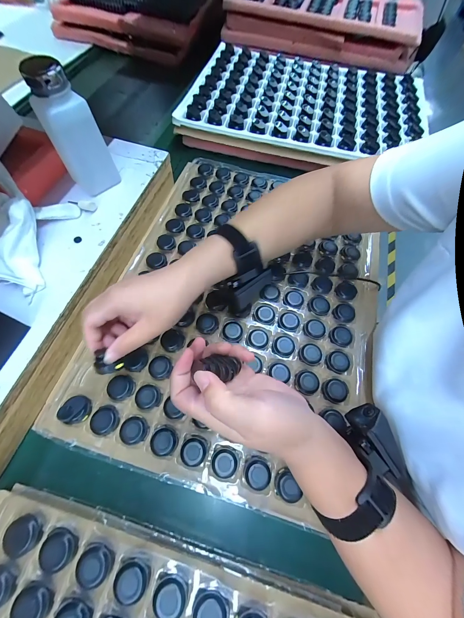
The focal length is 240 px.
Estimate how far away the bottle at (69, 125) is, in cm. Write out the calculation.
Opposite edges: (29, 56), (106, 190)
Physical size ≈ 19.7 cm
Size in the image = √((106 - 29)² + (190 - 56)²) = 155 px
Depth = focal length · physical size / size in the image = 240 · 19.7 / 155 = 30.5 cm
